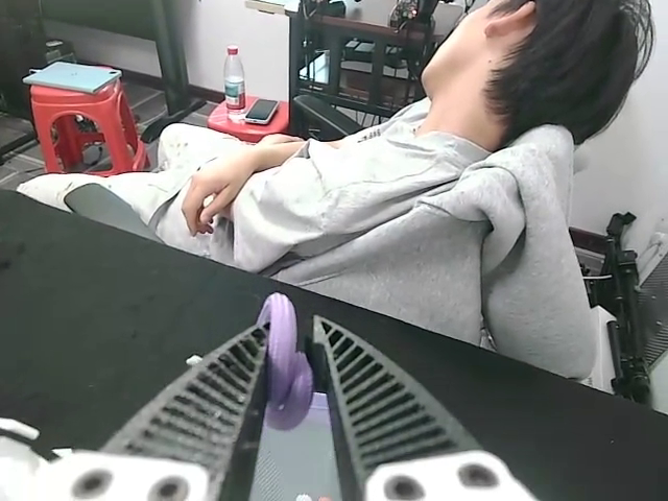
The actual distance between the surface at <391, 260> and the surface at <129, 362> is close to 29.4 cm.
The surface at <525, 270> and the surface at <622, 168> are 126.0 cm apart.
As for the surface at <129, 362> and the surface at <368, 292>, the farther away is the surface at <368, 292>.
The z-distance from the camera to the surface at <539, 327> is 54.1 cm.
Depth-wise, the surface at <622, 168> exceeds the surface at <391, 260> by 97.7 cm.
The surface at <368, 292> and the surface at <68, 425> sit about 32.9 cm from each other.
